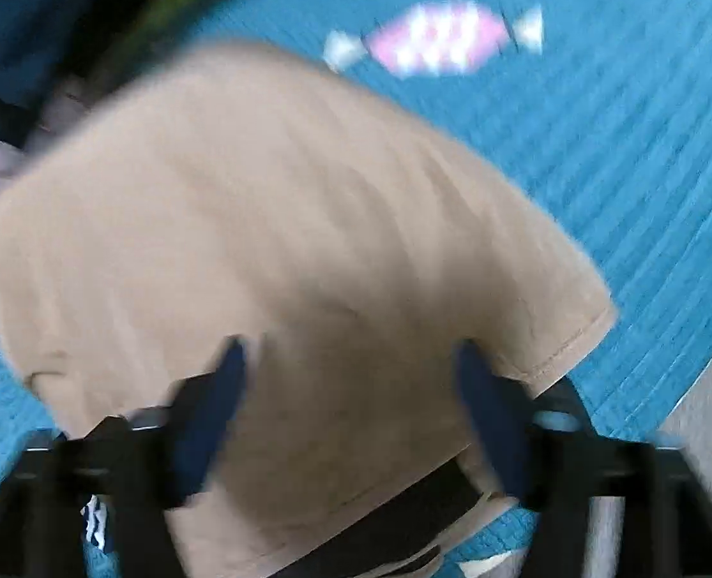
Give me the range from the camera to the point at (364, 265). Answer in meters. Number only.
0.134
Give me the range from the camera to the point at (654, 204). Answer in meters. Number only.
0.162
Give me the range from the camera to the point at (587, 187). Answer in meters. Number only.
0.175
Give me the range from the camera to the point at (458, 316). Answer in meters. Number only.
0.126
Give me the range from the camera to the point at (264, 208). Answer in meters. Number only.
0.140
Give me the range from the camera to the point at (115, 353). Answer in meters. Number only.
0.151
